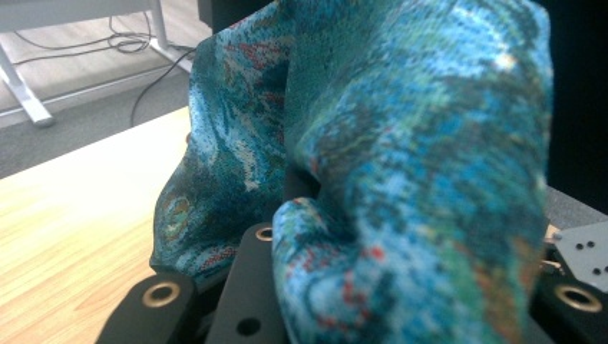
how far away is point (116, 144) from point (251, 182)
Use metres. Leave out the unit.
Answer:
0.385
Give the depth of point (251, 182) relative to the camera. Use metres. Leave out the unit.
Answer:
0.135
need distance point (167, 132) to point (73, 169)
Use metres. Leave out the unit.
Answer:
0.127
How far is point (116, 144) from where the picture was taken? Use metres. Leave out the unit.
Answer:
0.433
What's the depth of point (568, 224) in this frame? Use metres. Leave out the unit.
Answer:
1.286
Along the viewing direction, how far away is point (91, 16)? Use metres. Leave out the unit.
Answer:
1.534
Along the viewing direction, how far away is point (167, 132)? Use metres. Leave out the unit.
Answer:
0.465
